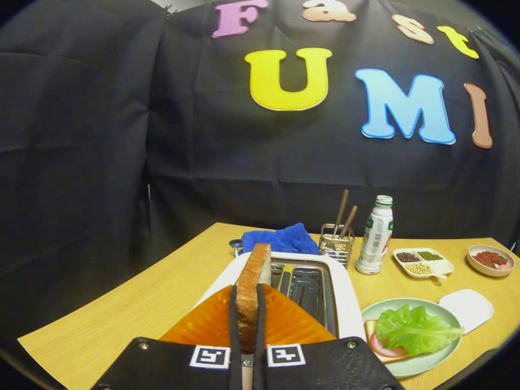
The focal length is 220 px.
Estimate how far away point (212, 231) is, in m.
0.74
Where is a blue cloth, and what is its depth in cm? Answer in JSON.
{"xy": [289, 240], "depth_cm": 50.4}
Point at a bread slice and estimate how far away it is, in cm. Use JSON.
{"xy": [247, 302], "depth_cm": 11.3}
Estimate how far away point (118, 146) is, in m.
0.76
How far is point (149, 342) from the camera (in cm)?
6.1
